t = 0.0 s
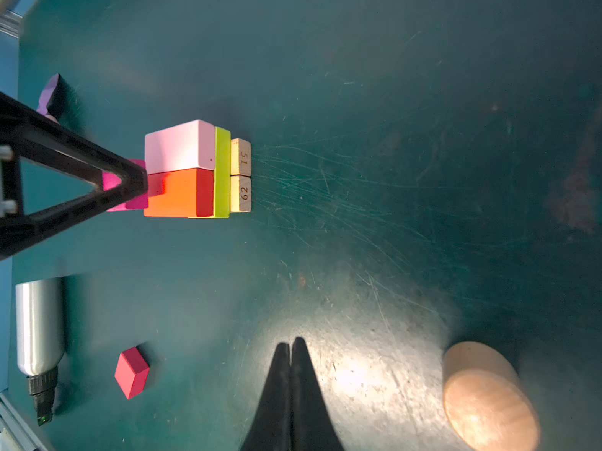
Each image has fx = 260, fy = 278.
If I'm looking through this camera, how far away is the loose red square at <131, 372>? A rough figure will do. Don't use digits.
twenty-five centimetres
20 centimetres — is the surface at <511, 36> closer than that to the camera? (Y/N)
Y
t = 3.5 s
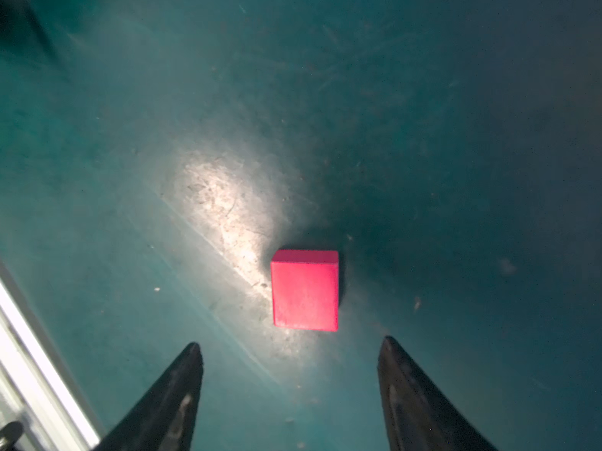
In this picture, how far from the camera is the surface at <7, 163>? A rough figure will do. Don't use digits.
fourteen centimetres
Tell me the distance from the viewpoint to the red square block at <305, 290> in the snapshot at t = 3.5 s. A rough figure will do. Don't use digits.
twelve centimetres
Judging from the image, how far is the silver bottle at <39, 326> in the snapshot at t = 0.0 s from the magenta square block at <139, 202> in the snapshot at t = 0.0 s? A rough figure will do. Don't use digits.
thirty-three centimetres
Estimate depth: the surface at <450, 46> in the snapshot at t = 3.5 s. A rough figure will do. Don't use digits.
ten centimetres
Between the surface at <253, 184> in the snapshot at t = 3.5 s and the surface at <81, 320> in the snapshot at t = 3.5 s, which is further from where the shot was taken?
the surface at <81, 320> in the snapshot at t = 3.5 s
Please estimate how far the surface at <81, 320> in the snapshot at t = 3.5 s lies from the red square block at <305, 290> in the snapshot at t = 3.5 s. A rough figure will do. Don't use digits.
fifteen centimetres
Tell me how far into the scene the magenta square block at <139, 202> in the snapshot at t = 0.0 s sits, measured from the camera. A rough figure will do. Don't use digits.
sixteen centimetres
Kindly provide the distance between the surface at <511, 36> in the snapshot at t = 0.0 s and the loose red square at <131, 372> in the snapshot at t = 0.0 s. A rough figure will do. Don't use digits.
thirty-six centimetres
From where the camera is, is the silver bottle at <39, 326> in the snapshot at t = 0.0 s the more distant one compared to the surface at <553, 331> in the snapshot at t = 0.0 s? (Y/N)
Y
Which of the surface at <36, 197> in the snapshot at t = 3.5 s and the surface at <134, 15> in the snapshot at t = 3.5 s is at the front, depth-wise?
the surface at <134, 15> in the snapshot at t = 3.5 s
